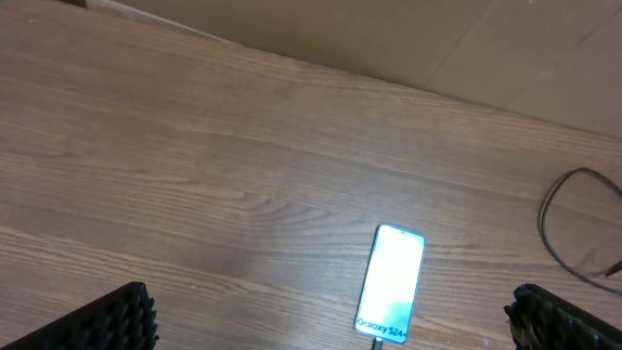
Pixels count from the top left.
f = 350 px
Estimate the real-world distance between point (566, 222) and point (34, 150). Around 83.8 centimetres, point to point.
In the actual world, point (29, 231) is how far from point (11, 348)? Best guess: 54.0 centimetres.
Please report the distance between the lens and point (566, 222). About 56.6 centimetres.
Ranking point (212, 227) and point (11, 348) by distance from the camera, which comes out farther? I think point (212, 227).
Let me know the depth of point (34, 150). 52.5 centimetres.
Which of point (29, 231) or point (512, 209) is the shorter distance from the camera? Going with point (29, 231).
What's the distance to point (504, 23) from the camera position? The camera is 45.7 centimetres from point (504, 23).
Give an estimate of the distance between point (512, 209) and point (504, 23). Close to 29.0 centimetres.
